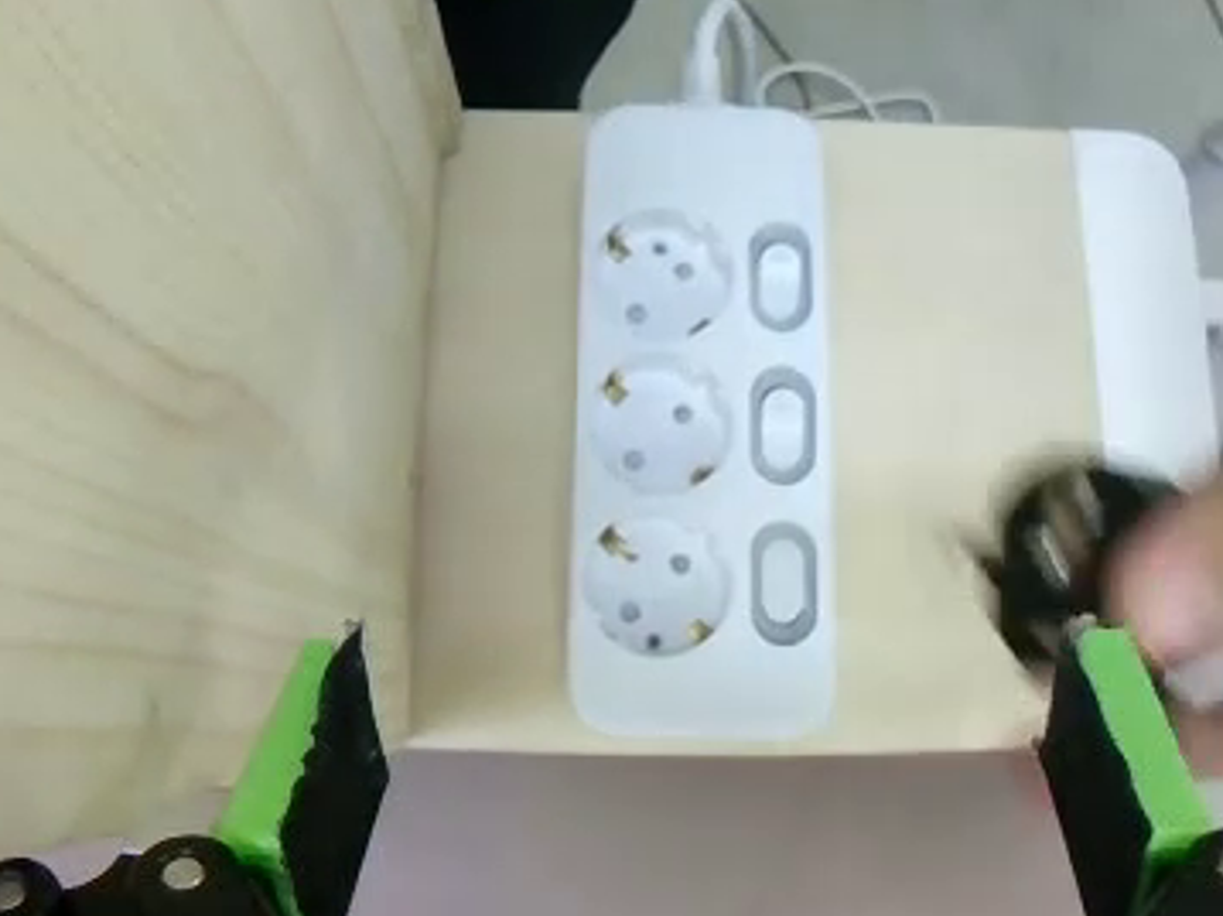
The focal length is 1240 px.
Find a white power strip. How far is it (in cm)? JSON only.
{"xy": [705, 613], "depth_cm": 31.3}
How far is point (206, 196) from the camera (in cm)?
17.3
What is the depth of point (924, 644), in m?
0.355
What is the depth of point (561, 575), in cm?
35.5
